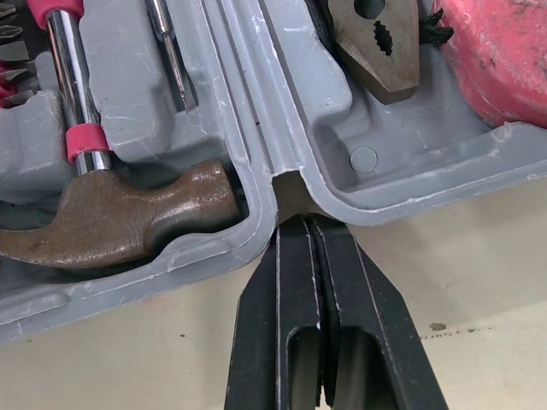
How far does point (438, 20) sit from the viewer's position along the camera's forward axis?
0.314 feet

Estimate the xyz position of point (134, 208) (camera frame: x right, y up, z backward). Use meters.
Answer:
(-0.036, -0.001, -0.086)

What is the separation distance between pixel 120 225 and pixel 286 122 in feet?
0.166

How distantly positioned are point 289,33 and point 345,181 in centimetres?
4.5

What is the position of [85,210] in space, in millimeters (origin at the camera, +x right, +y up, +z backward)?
(-50, -1, -87)

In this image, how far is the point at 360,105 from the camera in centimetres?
9.8

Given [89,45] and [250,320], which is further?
[89,45]

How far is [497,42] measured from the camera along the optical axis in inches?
3.33

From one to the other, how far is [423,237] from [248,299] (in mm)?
59

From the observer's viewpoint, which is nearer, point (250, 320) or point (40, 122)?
point (250, 320)

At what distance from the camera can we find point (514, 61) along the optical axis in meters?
0.082

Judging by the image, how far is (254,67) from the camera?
0.299 ft

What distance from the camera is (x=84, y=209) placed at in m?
0.087

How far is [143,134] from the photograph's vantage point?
0.092 m

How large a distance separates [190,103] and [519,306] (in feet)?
0.362

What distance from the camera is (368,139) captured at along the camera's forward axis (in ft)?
0.322

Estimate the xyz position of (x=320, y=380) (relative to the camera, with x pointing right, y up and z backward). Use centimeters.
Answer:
(0.8, -3.2, -6.2)

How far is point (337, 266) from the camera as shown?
70mm

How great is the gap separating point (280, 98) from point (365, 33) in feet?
0.098

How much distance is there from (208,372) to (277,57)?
9.3 cm
